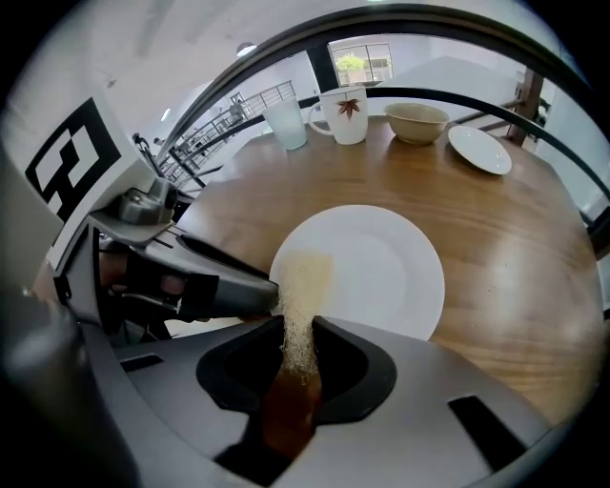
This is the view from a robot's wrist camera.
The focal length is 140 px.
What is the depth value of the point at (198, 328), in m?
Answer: 0.152
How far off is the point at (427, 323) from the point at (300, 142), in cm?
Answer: 35.9
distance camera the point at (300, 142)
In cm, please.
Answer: 27.8
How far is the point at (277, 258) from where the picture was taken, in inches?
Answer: 5.8
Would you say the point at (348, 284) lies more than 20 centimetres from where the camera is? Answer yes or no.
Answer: no
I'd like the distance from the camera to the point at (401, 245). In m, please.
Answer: 0.113
